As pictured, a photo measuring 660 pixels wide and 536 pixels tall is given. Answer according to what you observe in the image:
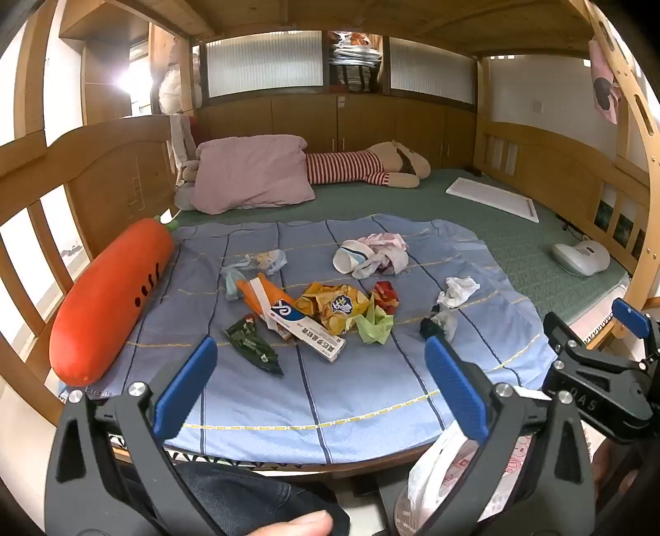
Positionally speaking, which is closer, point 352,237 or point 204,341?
point 204,341

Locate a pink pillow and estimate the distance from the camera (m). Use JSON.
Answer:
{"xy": [252, 173], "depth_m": 0.943}

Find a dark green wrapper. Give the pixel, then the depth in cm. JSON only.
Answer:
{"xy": [254, 344], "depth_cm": 37.1}

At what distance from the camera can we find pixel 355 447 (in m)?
0.26

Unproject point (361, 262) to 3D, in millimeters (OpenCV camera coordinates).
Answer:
(90, -7, 555)

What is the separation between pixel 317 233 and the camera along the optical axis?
2.432 feet

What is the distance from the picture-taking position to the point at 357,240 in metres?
0.66

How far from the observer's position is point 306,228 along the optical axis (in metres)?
0.77

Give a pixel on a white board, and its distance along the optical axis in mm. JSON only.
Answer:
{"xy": [493, 198], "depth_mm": 1036}

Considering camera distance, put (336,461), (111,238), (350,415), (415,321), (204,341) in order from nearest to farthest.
(204,341), (336,461), (350,415), (415,321), (111,238)

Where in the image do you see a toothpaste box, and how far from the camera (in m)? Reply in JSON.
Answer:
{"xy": [305, 326], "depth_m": 0.399}

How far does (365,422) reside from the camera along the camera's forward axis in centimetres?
29.0

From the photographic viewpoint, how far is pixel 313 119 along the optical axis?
1.31 m

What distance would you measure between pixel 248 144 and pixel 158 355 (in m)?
0.96

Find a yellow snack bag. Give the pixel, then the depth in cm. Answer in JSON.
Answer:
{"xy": [334, 305], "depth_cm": 42.2}

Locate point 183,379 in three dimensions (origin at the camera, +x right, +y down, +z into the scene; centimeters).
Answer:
(-4.8, 4.0, 7.4)

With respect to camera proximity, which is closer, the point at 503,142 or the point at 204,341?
the point at 204,341

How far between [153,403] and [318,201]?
95.7 cm

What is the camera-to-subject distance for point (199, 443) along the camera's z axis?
25.2 cm

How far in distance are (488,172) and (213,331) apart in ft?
6.14

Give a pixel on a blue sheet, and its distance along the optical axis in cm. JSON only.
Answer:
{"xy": [351, 388], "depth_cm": 33.6}

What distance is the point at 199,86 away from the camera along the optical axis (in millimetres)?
1107

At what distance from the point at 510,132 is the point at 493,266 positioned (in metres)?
1.26
